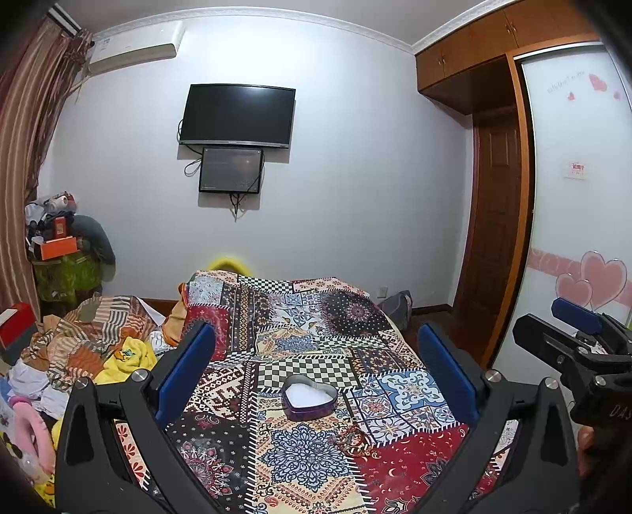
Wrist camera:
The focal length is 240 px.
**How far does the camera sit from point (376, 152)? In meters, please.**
1.683 m

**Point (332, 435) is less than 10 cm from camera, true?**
no

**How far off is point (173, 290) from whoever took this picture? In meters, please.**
1.511 m

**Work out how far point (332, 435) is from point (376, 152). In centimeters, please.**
179.1 cm

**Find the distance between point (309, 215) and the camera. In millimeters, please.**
1666 mm

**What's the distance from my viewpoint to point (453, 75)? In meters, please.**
1.216 m

